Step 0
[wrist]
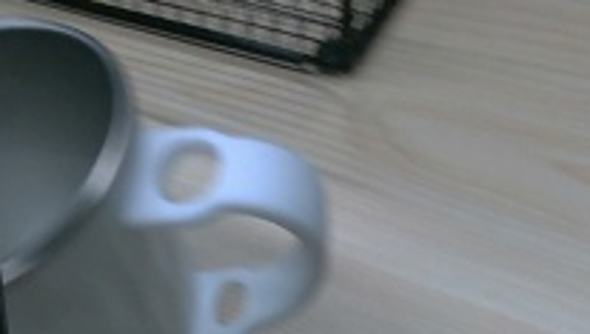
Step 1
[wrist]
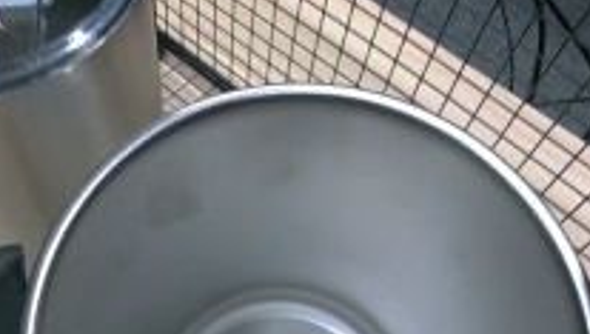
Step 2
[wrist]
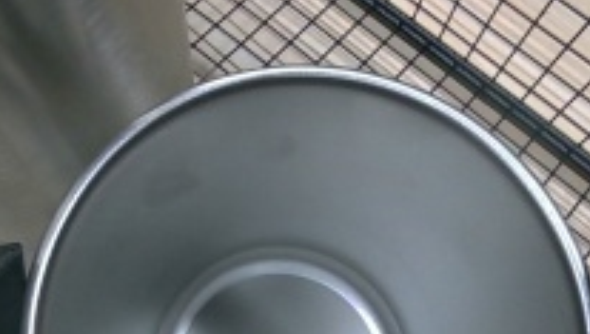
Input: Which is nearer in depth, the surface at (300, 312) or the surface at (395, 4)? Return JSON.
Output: {"answer": "surface at (300, 312)"}
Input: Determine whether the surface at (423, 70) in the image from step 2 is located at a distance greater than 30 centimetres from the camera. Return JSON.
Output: {"answer": false}
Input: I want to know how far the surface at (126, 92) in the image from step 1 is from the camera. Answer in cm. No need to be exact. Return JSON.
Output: {"answer_cm": 16}
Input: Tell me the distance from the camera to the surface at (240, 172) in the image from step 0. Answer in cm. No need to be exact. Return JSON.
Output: {"answer_cm": 14}
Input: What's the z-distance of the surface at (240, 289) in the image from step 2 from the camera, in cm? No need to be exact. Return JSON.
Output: {"answer_cm": 12}
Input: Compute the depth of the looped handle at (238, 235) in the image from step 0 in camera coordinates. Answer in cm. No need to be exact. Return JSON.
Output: {"answer_cm": 23}
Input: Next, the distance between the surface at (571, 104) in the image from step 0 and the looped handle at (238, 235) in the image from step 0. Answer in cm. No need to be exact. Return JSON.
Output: {"answer_cm": 14}
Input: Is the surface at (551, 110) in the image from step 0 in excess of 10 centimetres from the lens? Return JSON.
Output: {"answer": true}
